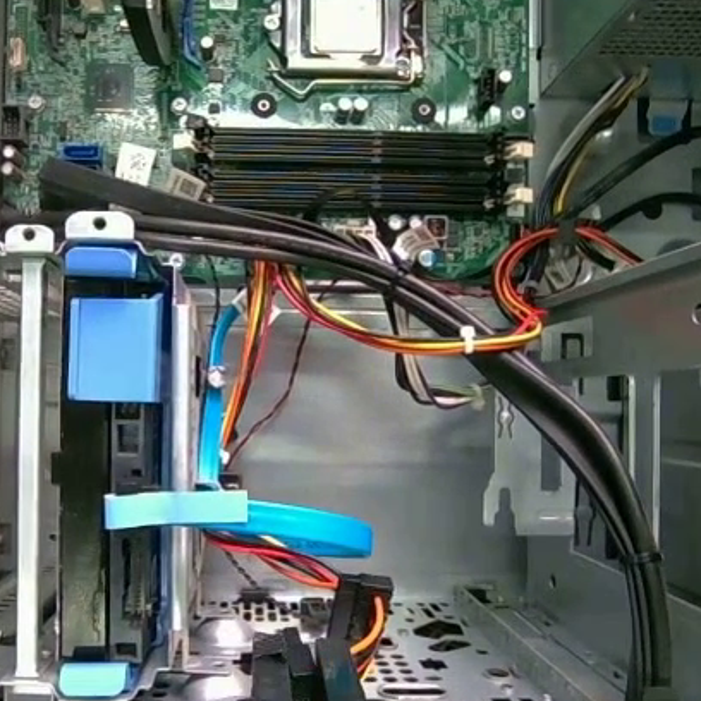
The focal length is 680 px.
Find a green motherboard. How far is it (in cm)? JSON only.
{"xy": [83, 88], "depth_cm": 31.7}
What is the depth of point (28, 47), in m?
0.316
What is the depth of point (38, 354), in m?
0.177
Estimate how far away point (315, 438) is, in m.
0.333
